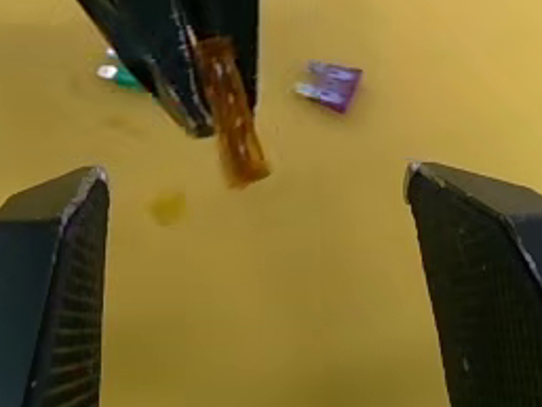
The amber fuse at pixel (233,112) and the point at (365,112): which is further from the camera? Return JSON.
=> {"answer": "point at (365,112)"}
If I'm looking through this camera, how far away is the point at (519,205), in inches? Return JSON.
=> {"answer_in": 3.2}
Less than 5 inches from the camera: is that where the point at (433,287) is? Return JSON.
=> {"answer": true}
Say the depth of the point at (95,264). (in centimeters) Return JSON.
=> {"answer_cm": 9.3}
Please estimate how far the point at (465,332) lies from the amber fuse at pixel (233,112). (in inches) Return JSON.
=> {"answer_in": 1.7}
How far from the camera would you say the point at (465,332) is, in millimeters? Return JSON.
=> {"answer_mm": 88}
